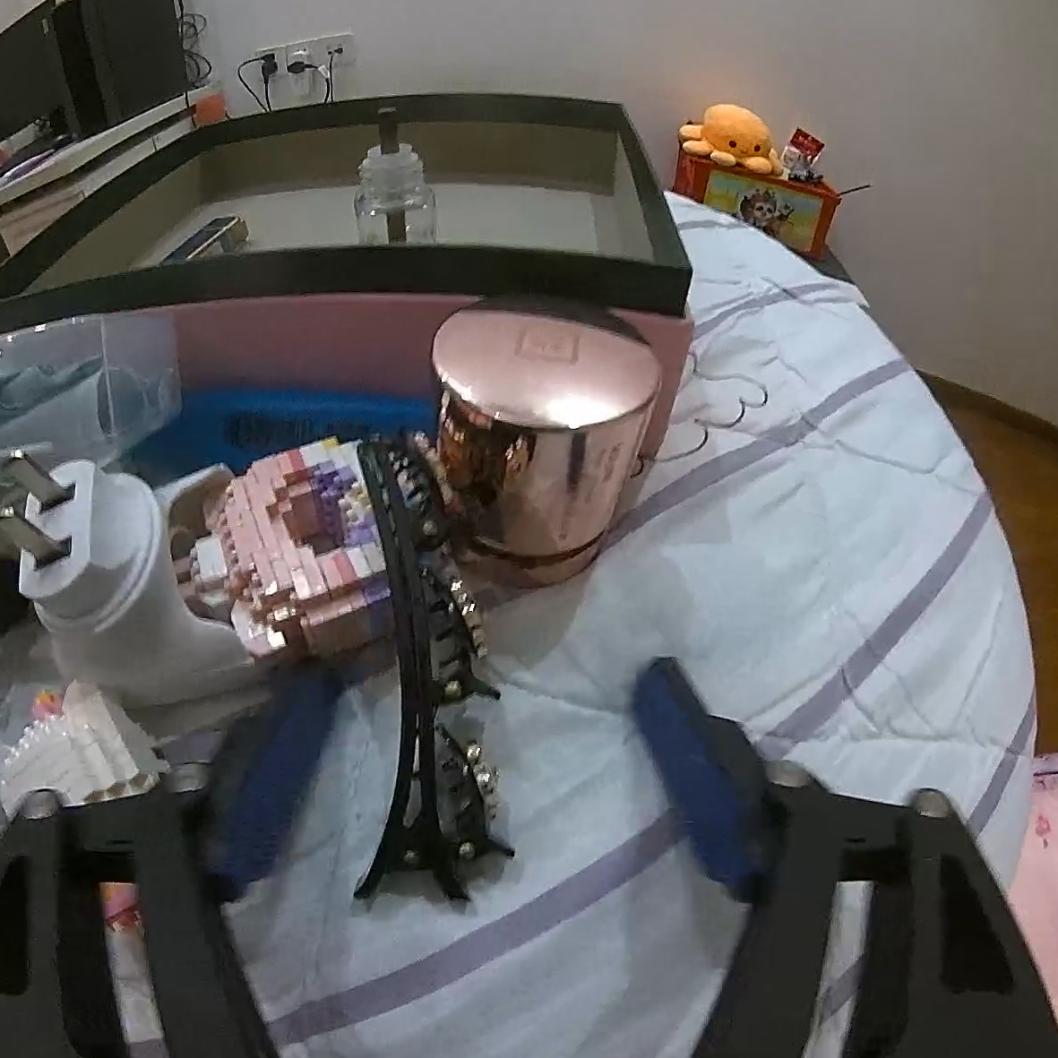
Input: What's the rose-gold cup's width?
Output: 4 cm
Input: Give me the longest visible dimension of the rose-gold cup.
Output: 7 cm
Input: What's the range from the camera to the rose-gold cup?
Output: 10 cm
